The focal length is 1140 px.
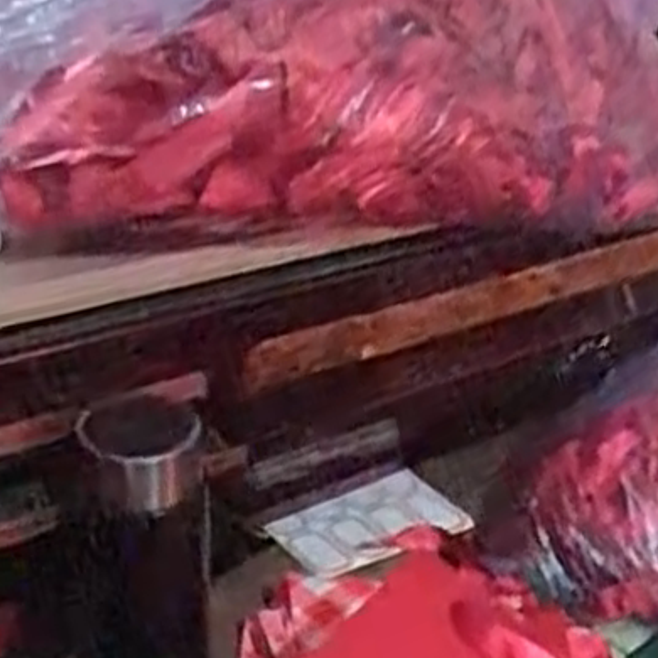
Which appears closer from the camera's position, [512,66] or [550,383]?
[512,66]

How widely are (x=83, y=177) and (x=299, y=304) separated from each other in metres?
0.133

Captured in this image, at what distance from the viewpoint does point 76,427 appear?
519 millimetres

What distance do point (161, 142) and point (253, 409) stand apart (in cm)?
16.1

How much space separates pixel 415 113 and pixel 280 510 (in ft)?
1.103

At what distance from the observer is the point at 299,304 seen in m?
0.581

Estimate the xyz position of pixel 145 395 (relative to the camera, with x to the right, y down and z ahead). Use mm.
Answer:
(-87, 32, 540)

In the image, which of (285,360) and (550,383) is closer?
(285,360)

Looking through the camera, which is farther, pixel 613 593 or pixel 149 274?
pixel 613 593

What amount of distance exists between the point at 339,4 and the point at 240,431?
21.7cm

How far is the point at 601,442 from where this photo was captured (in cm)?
72.2

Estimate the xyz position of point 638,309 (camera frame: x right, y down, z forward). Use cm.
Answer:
(22.8, -1.3, 85.8)

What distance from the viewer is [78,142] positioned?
48.4cm

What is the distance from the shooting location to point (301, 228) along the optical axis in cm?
55.7

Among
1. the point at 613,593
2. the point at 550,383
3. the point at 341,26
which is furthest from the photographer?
the point at 550,383

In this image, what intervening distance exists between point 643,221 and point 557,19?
0.158m

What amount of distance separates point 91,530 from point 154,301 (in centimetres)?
12.6

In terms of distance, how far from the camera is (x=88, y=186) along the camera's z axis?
1.658 feet

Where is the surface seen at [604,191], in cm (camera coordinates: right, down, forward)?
(15.5, -7.6, 66.2)

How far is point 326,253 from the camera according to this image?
0.577m

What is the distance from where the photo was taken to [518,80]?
581 mm

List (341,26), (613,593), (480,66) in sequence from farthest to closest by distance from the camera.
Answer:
(613,593) → (480,66) → (341,26)

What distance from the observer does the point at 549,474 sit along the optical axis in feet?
2.416
